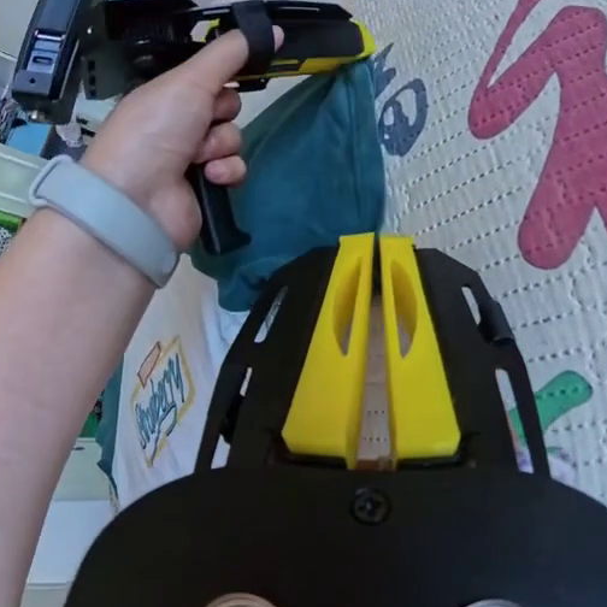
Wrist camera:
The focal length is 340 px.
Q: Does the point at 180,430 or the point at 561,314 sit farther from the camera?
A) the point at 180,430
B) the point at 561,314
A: A
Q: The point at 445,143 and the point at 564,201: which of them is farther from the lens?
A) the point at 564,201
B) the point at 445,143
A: B
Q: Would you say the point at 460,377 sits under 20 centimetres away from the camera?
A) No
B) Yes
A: B
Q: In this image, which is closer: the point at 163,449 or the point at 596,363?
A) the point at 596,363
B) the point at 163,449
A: A
